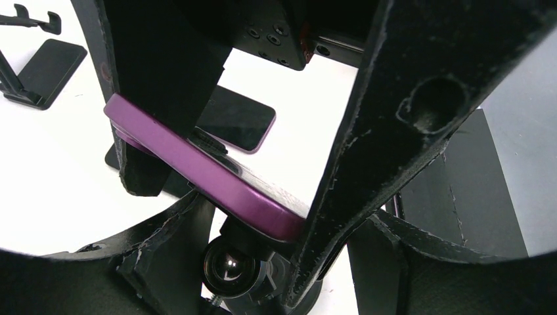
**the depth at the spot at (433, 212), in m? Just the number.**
0.330

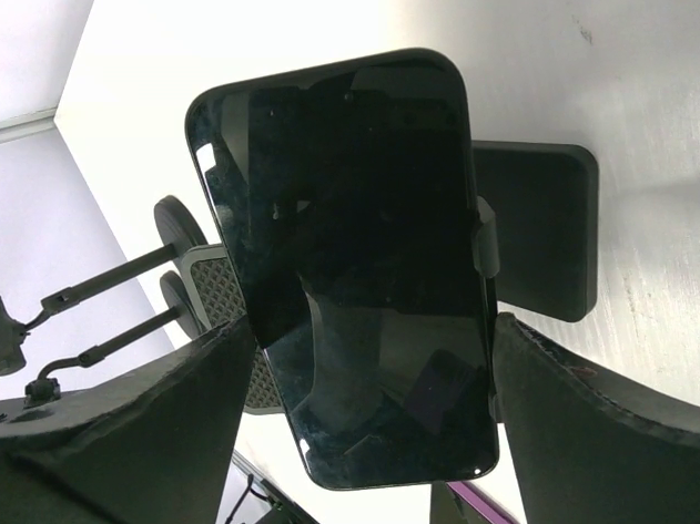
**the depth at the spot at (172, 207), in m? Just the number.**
0.514

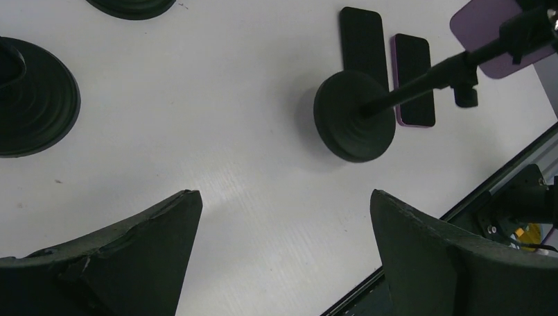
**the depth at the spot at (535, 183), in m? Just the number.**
0.534

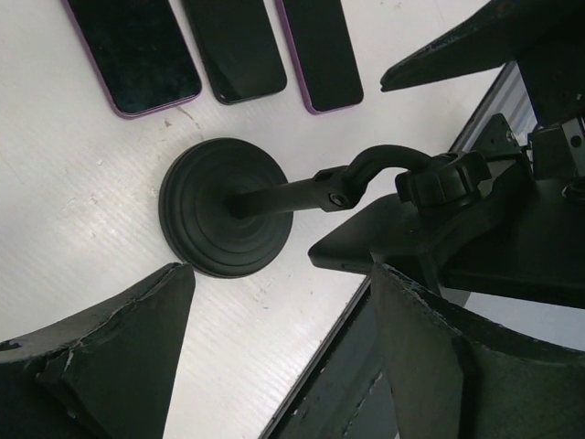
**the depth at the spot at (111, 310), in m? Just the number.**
0.094

